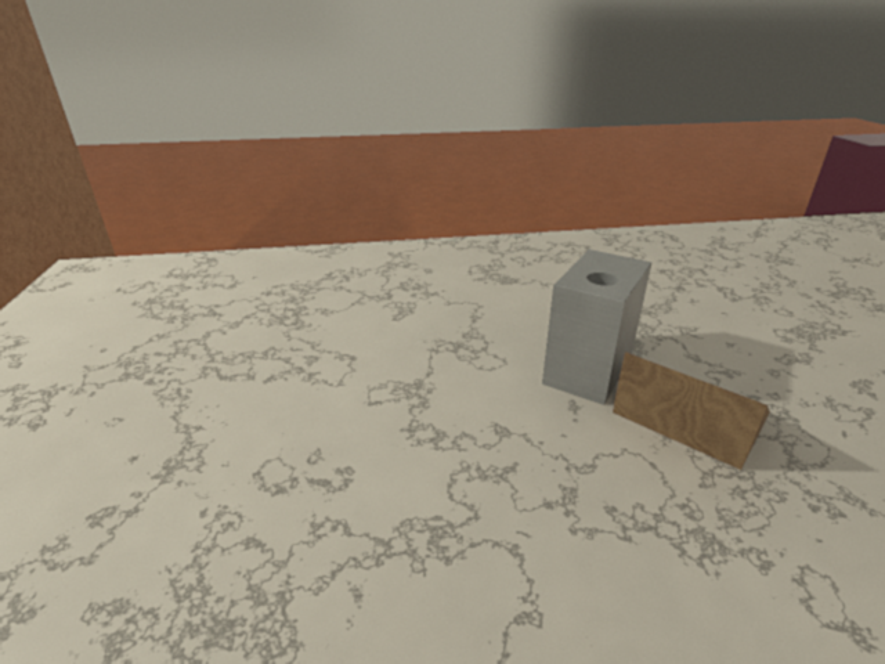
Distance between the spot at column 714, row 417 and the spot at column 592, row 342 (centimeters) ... 8.2 cm
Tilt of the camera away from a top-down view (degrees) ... 58°
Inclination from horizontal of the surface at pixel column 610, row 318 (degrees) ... 90°
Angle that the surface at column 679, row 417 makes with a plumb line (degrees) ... 0°
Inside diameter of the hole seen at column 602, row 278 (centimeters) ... 2.0 cm
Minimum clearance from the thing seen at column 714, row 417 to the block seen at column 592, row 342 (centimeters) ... 0.8 cm
